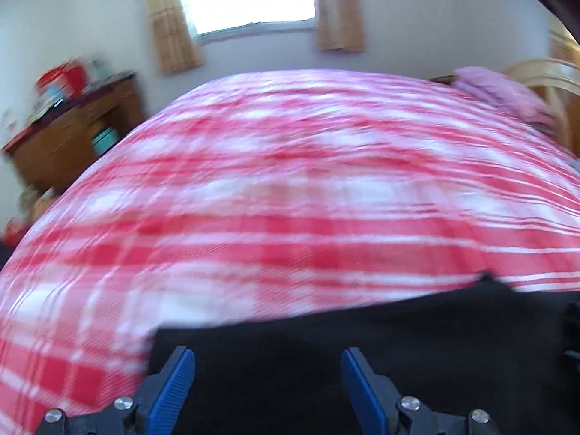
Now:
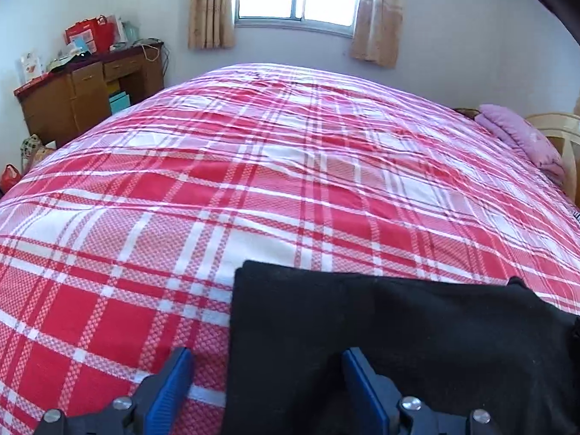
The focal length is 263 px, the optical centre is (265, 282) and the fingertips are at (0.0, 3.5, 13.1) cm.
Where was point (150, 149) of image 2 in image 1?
[105, 213]
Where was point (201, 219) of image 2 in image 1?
[140, 281]
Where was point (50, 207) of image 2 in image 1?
[34, 286]
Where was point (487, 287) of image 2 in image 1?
[441, 294]
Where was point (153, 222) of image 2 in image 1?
[104, 291]
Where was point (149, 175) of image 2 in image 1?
[104, 242]
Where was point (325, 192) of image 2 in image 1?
[260, 224]
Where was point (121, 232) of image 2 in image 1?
[81, 305]
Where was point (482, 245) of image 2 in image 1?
[445, 238]
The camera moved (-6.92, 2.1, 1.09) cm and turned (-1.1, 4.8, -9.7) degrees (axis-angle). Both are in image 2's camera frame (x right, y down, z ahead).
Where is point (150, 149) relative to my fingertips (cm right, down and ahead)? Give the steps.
Same point in image 1: (105, 213)
Lens distortion: too large to triangulate
Depth by eye ≈ 23.6 cm
Right of the camera ≈ -12.4 cm
Down from the camera ≈ -14.3 cm
From the fingertips = (right, down, depth) - fingertips = (-12.4, -14.3, 23.6) - (0.0, 3.5, 13.1) = (-12.4, -17.8, 10.5) cm
Is that point where the fingertips would close? no
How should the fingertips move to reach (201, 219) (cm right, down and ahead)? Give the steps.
Same point in image 1: (140, 281)
Lens distortion: too large to triangulate
Depth by eye ≈ 17.1 cm
Right of the camera ≈ -4.3 cm
Down from the camera ≈ -4.3 cm
From the fingertips = (right, down, depth) - fingertips = (-4.3, -4.3, 17.1) - (0.0, 3.5, 13.1) = (-4.3, -7.8, 4.0) cm
Is that point where the fingertips would close? no
